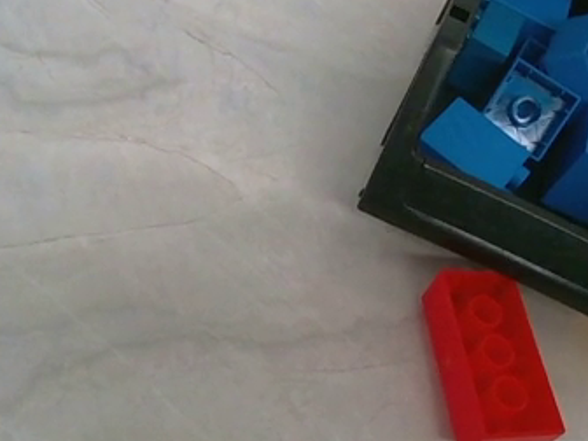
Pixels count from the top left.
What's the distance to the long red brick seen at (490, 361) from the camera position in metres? 0.232 m.
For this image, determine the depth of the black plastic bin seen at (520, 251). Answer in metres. 0.246 m.
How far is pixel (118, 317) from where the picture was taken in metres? 0.241 m.
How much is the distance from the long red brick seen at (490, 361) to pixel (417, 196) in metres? 0.064 m.
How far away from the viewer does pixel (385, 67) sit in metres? 0.330 m.
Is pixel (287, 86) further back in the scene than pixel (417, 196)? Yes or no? Yes.
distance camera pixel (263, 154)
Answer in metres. 0.288 m.
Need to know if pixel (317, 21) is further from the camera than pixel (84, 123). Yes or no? Yes.
